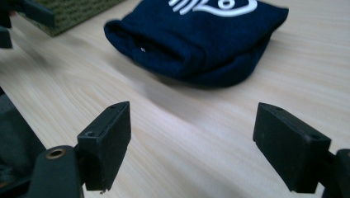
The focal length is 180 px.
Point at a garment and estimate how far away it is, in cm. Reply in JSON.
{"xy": [198, 37], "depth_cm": 17.7}
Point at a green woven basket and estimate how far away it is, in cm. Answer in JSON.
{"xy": [70, 12], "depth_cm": 34.7}
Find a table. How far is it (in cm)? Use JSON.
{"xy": [185, 136], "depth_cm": 15.9}
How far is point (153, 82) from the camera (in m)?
0.214
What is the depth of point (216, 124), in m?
0.162
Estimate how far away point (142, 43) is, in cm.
21.3
